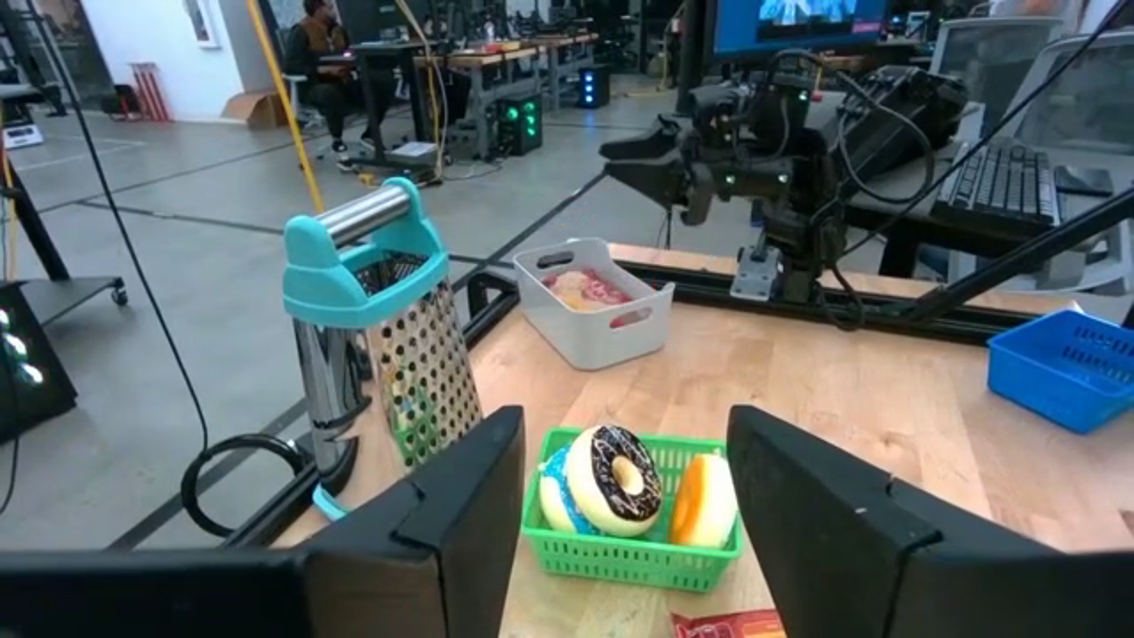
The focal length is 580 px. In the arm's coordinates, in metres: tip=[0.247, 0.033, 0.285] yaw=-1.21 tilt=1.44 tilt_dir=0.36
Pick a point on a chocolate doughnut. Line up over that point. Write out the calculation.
Chocolate doughnut: pixel (624, 477)
Going straight down, the gripper lands: below the picture
Error right in the picture ≈ 0.027 m
Error up in the picture ≈ 0.229 m
Picture right, in the arm's axes = (cos(yaw), sin(yaw)) = (cos(-1.21), sin(-1.21)) = (0.353, -0.936)
Picture up, in the arm's axes = (-sin(yaw), cos(yaw)) = (0.936, 0.353)
Move = error right · picture right + error up · picture up = 0.027 · (0.353, -0.936) + 0.229 · (0.936, 0.353) = (0.224, 0.056) m
New position = tip + move = (0.247, 0.033) + (0.224, 0.056) = (0.471, 0.089) m
Distance to move = √(0.224² + 0.056²) = 0.231 m
Lined up to begin with (within 0.02 m)? 0.231 ≥ 0.02, so no
